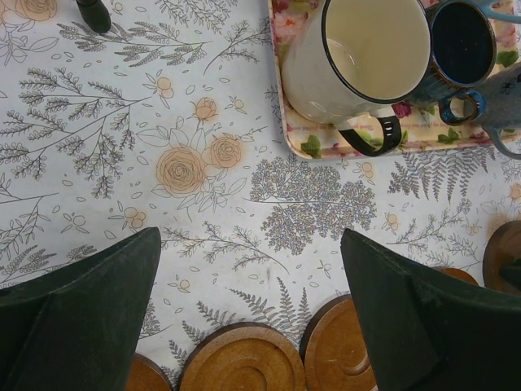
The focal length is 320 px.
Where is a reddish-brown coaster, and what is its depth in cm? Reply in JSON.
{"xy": [245, 356], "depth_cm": 26.6}
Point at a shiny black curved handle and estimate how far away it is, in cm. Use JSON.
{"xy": [391, 128], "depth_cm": 22.7}
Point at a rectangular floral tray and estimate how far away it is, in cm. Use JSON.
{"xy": [426, 133], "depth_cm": 33.3}
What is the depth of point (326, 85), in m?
0.222
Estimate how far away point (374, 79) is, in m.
0.273
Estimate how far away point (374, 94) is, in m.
0.262
